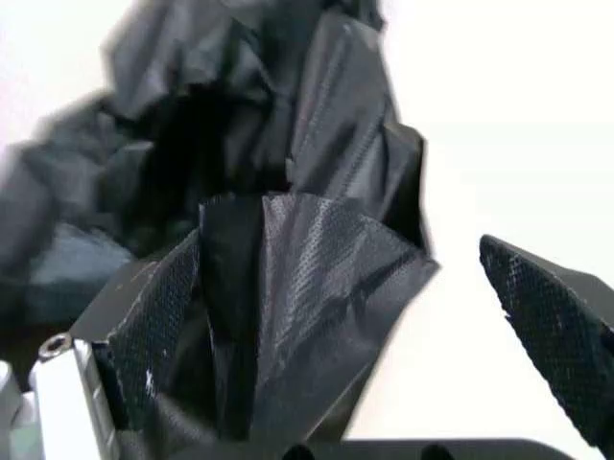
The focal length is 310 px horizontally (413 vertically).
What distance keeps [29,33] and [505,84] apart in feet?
1.490

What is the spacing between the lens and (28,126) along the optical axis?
1.134 feet

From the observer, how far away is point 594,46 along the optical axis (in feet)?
0.754

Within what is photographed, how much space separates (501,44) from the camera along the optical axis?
0.241 metres

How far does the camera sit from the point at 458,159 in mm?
266

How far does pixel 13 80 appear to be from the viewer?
334mm

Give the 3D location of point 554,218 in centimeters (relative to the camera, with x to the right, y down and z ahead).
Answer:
(21.7, -1.0, 26.6)

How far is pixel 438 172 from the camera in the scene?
270mm

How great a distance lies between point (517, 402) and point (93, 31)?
0.512 metres

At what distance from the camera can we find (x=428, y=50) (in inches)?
10.13

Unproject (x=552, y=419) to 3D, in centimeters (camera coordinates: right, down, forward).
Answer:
(25.3, 14.3, 31.3)

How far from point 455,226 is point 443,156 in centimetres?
5.0

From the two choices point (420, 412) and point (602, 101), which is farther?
point (420, 412)

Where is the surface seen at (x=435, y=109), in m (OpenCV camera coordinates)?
(0.110, -0.077, 0.260)

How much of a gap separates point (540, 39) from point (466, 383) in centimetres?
24.7

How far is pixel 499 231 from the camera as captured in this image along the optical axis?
0.281 m

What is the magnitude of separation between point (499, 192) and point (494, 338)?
114mm

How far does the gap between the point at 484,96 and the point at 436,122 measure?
0.040 meters

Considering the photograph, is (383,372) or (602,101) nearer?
(602,101)

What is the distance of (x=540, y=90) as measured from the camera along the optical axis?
0.244 m

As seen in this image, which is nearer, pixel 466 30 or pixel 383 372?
pixel 466 30
